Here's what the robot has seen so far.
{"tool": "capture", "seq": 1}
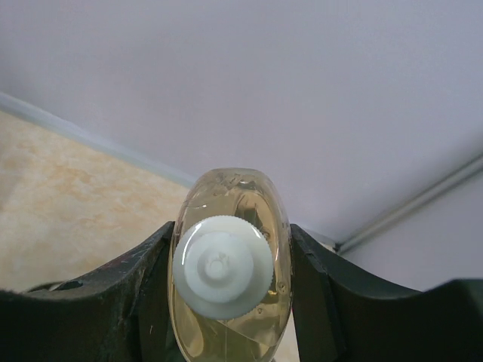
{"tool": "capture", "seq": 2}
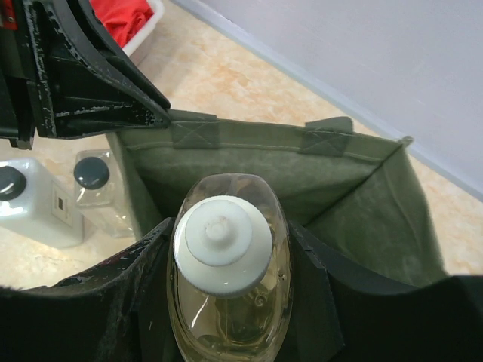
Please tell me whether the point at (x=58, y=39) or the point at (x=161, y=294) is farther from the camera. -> the point at (x=58, y=39)
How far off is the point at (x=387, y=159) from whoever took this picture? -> ~0.265 metres
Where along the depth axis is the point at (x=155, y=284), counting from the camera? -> ~0.102 metres
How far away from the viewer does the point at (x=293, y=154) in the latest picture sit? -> ~0.264 metres
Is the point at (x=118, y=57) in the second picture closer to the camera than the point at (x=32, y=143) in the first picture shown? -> yep
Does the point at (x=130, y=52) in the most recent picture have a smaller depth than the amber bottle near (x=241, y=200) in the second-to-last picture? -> nope
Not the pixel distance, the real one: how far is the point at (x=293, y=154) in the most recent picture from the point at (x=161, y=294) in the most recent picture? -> ~0.184 metres
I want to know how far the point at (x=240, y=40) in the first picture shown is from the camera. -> ~0.482 metres
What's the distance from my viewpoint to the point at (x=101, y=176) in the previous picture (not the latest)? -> ~0.651 metres
